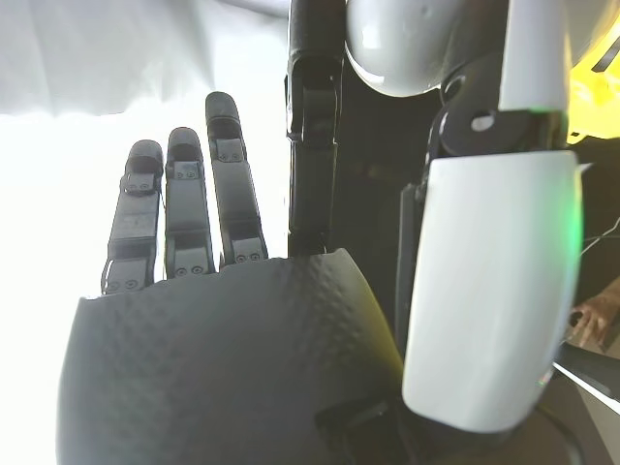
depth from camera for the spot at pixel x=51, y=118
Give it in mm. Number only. 251
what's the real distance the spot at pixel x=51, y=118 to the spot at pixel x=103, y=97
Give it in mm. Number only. 48
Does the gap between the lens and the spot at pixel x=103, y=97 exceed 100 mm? yes
